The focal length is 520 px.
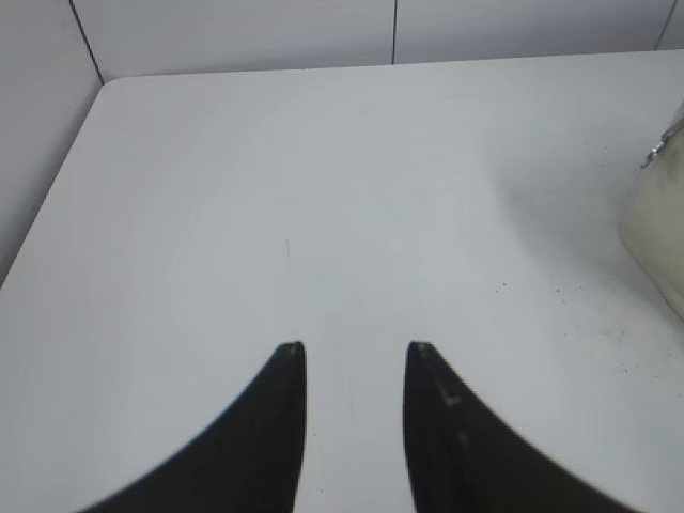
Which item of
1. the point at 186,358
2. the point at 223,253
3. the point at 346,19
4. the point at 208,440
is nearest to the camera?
the point at 208,440

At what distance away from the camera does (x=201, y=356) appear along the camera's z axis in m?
0.406

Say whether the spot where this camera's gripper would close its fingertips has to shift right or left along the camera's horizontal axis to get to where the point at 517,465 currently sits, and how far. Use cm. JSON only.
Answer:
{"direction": "right", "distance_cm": 2.2}

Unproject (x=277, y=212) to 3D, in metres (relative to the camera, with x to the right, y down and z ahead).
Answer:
(-0.064, -0.026, 0.515)

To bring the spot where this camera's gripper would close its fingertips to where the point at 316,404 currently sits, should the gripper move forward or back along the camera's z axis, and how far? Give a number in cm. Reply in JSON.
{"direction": "forward", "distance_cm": 25.6}

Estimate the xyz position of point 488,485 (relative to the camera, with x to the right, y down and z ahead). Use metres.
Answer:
(0.018, 0.031, 0.067)

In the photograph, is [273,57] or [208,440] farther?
[273,57]

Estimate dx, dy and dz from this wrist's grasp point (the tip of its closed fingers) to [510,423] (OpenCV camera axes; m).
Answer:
(0.114, 0.096, 0.244)

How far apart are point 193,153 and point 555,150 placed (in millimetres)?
394

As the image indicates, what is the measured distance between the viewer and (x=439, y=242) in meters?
0.482

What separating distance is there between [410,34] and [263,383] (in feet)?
2.354

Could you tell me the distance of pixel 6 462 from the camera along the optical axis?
35.4cm

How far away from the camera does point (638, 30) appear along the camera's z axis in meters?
0.761

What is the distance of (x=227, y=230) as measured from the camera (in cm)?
49.9

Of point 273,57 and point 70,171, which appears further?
point 273,57

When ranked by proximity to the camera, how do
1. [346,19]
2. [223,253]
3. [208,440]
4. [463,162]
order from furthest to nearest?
[346,19] → [463,162] → [223,253] → [208,440]

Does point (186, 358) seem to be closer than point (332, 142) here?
Yes

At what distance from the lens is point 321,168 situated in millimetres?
559

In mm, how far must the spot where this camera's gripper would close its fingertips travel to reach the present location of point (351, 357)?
287

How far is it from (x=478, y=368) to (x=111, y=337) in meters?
0.286

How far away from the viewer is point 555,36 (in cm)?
75.8

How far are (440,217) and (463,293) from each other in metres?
0.091

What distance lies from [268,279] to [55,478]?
0.205 metres

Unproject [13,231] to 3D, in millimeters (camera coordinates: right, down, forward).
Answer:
(-324, -8, 523)

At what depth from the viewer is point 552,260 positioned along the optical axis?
1.525 feet

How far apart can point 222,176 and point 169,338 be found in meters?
0.198

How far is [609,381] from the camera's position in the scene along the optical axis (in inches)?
15.16
